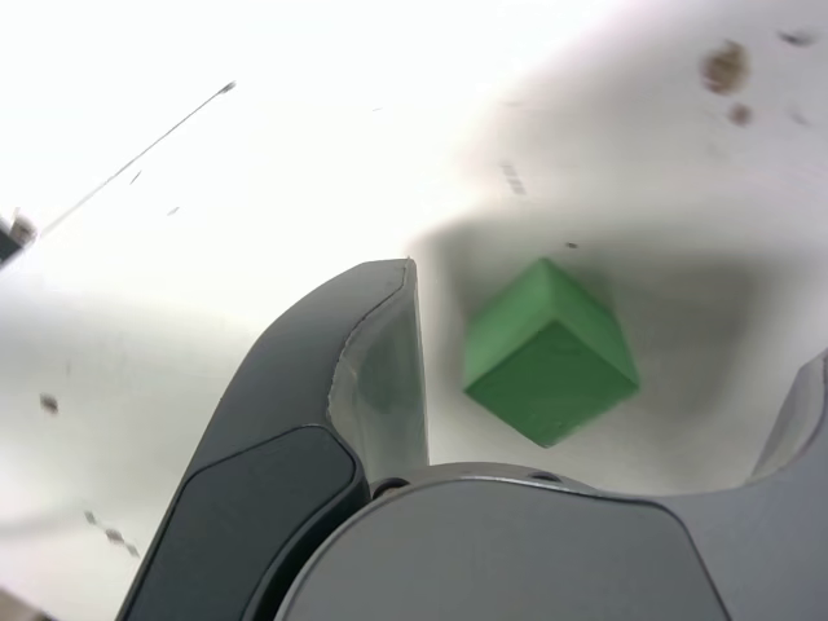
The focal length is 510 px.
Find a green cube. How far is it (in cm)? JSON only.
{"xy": [547, 365], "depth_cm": 15.5}
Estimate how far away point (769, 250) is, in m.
0.17
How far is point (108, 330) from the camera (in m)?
0.22
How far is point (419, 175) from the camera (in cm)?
16.8
